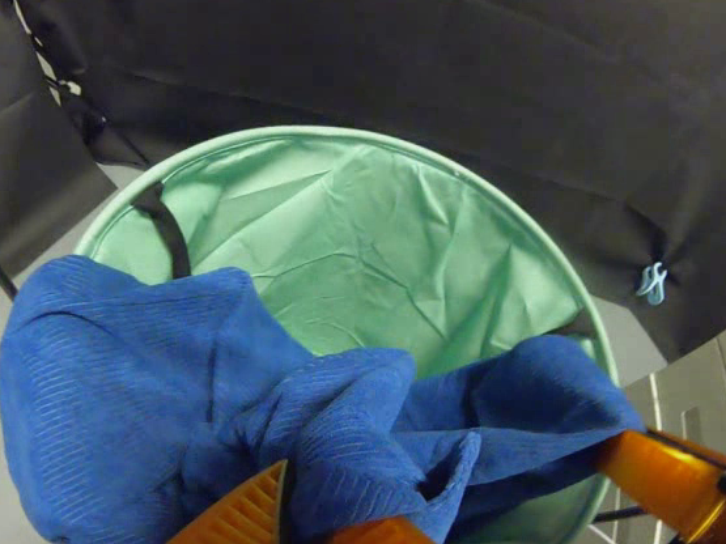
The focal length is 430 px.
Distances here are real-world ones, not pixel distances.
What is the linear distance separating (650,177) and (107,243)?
0.90 metres

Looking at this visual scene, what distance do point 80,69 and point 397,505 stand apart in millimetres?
895

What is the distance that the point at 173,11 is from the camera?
51.9 cm

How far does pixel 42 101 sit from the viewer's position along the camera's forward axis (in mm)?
526

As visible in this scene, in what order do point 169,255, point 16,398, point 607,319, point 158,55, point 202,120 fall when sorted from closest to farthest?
1. point 16,398
2. point 169,255
3. point 158,55
4. point 202,120
5. point 607,319

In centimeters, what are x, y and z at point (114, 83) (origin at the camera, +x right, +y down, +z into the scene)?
(-46.6, -43.2, 63.2)

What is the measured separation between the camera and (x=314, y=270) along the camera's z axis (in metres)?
0.41

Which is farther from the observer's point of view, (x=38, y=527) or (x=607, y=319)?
(x=607, y=319)

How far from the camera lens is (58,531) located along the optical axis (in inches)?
3.44

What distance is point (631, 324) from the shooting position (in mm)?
996

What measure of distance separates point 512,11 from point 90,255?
2.312 feet

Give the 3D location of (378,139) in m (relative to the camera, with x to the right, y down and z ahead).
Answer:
(0.014, -0.118, 0.312)

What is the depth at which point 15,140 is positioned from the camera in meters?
0.51

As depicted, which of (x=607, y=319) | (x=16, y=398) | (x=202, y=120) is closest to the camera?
(x=16, y=398)

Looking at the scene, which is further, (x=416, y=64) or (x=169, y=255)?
(x=416, y=64)

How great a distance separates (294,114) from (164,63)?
0.27m

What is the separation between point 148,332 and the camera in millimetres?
157

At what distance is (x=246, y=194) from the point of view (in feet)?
1.00

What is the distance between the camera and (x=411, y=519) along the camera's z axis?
0.340ft

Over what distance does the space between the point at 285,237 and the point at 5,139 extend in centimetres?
60.9

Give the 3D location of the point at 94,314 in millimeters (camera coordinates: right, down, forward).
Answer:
(-107, 18, 142)

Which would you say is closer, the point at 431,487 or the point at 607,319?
the point at 431,487

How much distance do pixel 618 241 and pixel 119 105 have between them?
112.2 centimetres
